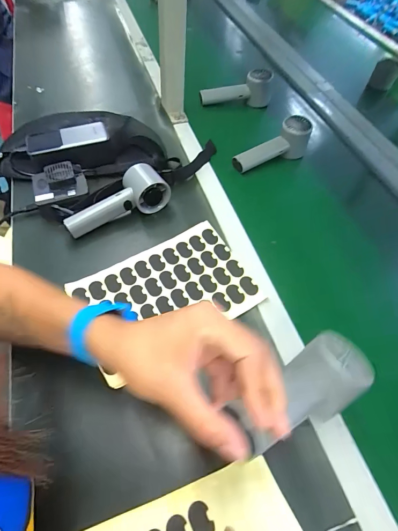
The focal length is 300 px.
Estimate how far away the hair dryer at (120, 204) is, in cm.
44.9
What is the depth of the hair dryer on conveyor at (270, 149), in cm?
55.3
